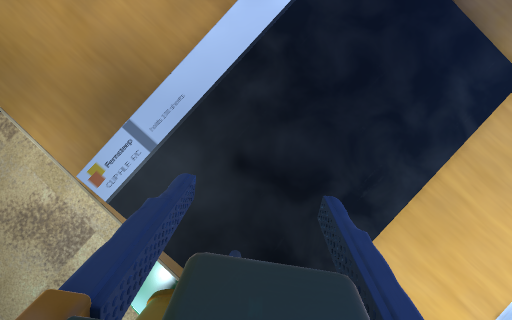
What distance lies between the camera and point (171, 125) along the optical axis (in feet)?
0.764

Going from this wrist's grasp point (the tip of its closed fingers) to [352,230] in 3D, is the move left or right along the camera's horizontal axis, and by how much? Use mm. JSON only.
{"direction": "right", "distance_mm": 46}

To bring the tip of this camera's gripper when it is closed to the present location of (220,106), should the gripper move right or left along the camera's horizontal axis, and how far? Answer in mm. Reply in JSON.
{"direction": "left", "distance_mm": 33}

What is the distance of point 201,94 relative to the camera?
0.233 meters

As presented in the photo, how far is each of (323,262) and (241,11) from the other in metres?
0.243

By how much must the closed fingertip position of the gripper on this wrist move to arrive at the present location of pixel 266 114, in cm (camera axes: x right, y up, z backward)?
(0.8, 6.5, -6.9)

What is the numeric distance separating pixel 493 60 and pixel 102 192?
38.2cm

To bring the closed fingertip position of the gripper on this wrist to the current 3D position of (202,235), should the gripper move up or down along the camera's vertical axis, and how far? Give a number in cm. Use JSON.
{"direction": "down", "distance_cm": 4.6}

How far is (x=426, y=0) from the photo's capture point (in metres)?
0.237

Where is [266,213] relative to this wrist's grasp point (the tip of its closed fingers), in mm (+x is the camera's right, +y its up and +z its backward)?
(9, -26, -74)

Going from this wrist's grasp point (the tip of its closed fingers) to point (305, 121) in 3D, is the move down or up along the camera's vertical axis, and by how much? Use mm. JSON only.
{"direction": "up", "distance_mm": 59}

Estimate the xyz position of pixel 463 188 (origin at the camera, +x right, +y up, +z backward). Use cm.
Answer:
(20.0, -2.7, -24.9)

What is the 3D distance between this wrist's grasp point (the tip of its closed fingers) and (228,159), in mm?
79

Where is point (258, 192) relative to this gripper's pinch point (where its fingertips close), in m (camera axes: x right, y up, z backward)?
(0.001, -0.006, -0.073)

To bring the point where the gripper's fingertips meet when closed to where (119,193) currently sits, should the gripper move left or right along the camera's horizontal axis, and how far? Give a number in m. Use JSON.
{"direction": "left", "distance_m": 0.125}

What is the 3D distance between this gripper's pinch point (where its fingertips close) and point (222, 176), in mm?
78

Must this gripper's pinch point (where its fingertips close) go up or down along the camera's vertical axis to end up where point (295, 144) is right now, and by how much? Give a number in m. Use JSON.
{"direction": "up", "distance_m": 0.038}

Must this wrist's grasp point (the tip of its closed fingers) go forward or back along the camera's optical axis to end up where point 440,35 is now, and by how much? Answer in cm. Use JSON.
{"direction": "forward", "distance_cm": 7.3}

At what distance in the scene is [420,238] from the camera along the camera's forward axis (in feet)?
0.819
